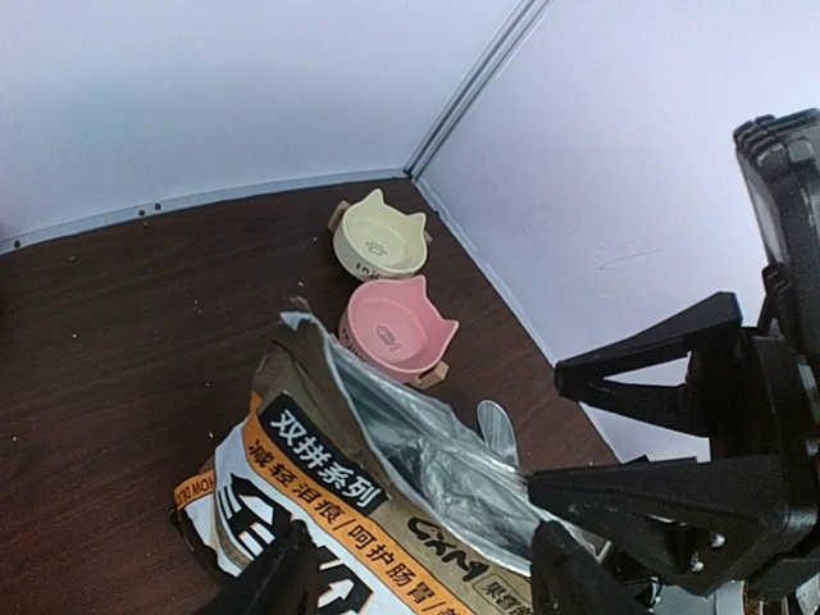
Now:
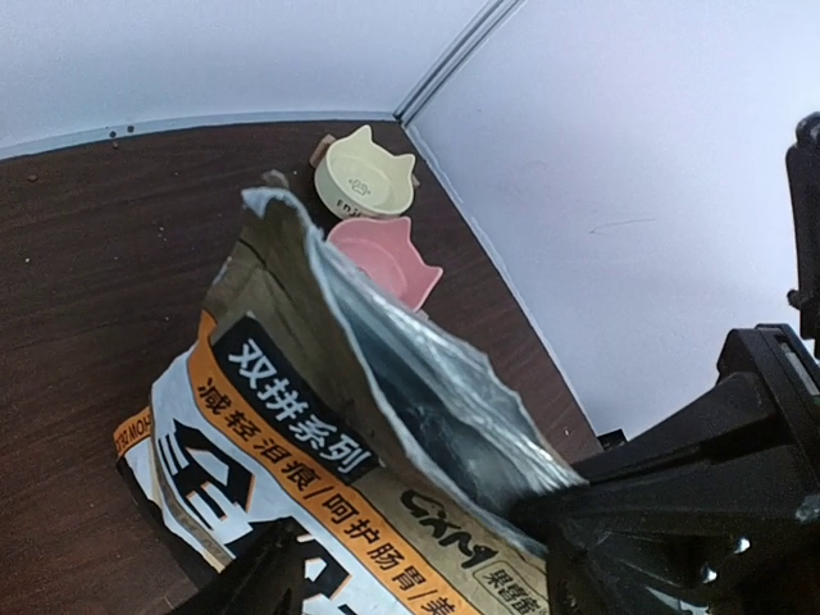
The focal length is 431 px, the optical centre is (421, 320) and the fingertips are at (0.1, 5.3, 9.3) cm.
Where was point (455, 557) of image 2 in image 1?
[456, 572]
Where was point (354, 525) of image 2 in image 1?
[373, 550]
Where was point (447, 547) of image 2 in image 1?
[449, 563]
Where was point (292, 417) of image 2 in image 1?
[320, 464]
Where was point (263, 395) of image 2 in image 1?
[297, 450]
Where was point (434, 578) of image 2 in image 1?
[442, 591]
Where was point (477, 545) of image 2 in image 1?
[472, 561]
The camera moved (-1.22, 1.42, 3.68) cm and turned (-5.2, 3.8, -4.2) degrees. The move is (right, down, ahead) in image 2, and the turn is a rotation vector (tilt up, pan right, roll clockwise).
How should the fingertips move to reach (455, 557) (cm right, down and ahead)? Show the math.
Match in image 1: (456, 572)
Lens distortion: noticeable, but triangulation still works here
With the camera's turn undone = (456, 572) rotated by (5.2, -3.8, 4.2) degrees = (410, 522)
Shift in x = 410 - 455 = -45 px
Pixels from centre = 410 - 421 = -11 px
Depth = (focal length * move right - pixels from centre * move ahead) / shift = (431 * (-1.22) - (-11) * 3.68) / (-45) = (-525.82 - (-40.48)) / (-45) = -485.34 / (-45) = 10.8 cm
Right of the camera ≈ 1.0 cm
Down from the camera ≈ 6.6 cm
Offset = (right, down, depth) - fingertips = (1.0, 6.6, 10.8) - (0.1, 5.3, 9.3) = (0.9, 1.3, 1.5) cm
Would the fingertips close on that exact spot? no
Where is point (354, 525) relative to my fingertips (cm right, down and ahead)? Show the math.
Match in image 1: (373, 550)
Lens distortion: too large to triangulate
Depth ≈ 11.2 cm
Right of the camera ≈ -1.9 cm
Down from the camera ≈ 5.8 cm
Offset = (right, down, depth) - fingertips = (-1.9, 5.8, 11.2) - (0.1, 5.3, 9.3) = (-2.0, 0.5, 1.9) cm
Would the fingertips close on that exact spot? maybe
